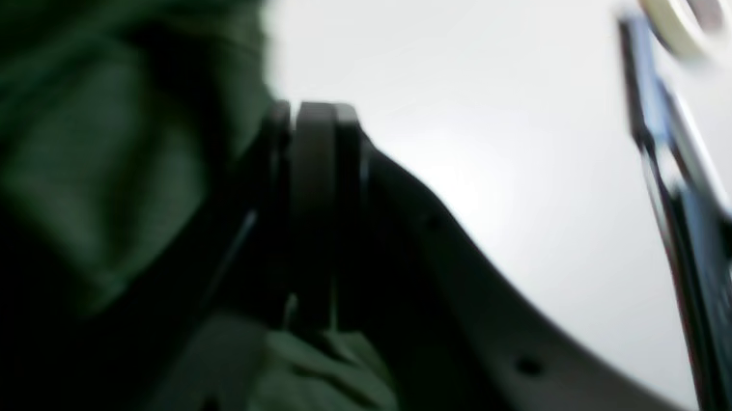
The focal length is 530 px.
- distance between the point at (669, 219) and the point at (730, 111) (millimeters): 168
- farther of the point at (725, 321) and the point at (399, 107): point at (725, 321)
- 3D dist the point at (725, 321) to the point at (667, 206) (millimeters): 74
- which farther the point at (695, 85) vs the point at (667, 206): point at (695, 85)
